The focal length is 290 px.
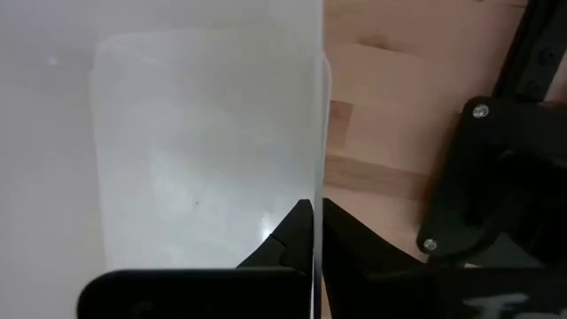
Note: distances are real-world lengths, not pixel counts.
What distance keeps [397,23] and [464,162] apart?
11.1 centimetres

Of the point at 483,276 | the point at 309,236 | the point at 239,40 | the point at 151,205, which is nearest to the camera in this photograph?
the point at 483,276

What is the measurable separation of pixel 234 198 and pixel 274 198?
3.3 centimetres

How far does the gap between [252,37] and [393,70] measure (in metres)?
0.108

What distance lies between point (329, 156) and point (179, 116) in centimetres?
12.7

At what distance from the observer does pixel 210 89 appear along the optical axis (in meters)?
0.222

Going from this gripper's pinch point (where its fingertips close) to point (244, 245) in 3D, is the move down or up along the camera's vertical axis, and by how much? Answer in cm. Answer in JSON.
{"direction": "down", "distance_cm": 5.0}

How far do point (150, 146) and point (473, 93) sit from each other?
25.8 cm

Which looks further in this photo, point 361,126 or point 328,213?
point 361,126

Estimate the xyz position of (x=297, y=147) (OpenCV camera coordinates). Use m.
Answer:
(0.008, -0.012, 0.222)

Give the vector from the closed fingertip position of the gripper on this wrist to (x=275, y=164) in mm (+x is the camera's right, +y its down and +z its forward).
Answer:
(-18, -18, 117)

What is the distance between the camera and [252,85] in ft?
0.710

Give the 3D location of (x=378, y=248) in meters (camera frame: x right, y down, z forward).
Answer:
(0.022, 0.020, 0.067)

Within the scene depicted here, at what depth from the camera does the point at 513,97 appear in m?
0.188

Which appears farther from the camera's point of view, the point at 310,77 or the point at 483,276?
the point at 310,77

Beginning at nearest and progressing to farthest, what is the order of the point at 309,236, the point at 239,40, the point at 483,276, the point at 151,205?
1. the point at 483,276
2. the point at 309,236
3. the point at 239,40
4. the point at 151,205

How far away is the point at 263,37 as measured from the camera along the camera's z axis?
20.7cm

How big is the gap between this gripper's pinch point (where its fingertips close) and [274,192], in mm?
123

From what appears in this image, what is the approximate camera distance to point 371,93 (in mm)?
223

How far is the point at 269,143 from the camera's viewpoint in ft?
0.734

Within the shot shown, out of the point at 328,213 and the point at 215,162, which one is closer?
the point at 328,213

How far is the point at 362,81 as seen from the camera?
8.74 inches

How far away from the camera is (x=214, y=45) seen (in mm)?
213

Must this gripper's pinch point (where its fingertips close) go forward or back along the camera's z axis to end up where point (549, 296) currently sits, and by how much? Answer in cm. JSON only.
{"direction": "back", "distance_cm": 7.4}

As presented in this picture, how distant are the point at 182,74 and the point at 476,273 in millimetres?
231

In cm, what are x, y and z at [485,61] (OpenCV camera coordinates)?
(14.4, -7.3, 20.5)

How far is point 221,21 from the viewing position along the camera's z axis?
0.207 meters
